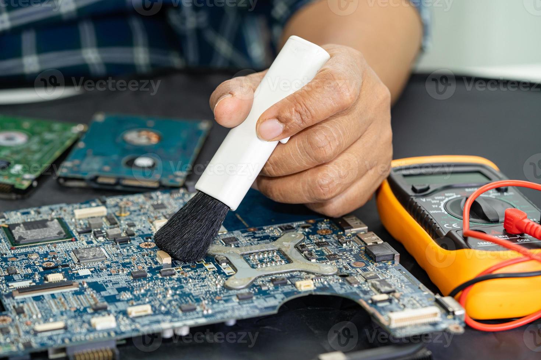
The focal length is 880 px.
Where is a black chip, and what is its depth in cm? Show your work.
Location: (36, 231)
Endpoints: (6, 233), (65, 229)
Apparent size = sqrt((65 - 6)**2 + (233 - 229)**2) = 59 px
Physical size ~ 3.0 cm
Depth = focal length * physical size / apparent size = 880 * 3.0 / 59 = 44.7 cm
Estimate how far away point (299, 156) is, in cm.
45.1
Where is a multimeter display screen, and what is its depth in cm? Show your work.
Location: (446, 179)
Endpoints: (404, 179), (488, 179)
Apparent size = 488 - 404 = 84 px
Physical size ~ 4.6 cm
Depth = focal length * physical size / apparent size = 880 * 4.6 / 84 = 48.2 cm
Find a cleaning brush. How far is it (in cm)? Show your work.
Location: (239, 156)
Endpoints: (175, 256), (310, 42)
Apparent size = sqrt((310 - 175)**2 + (256 - 42)**2) = 253 px
Physical size ~ 12.2 cm
Depth = focal length * physical size / apparent size = 880 * 12.2 / 253 = 42.4 cm
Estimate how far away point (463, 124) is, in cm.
62.7
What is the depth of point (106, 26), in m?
0.70
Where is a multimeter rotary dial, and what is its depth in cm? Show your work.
Location: (479, 209)
Endpoints: (445, 207), (514, 207)
Apparent size = 514 - 445 = 69 px
Physical size ~ 3.5 cm
Depth = focal length * physical size / apparent size = 880 * 3.5 / 69 = 44.6 cm
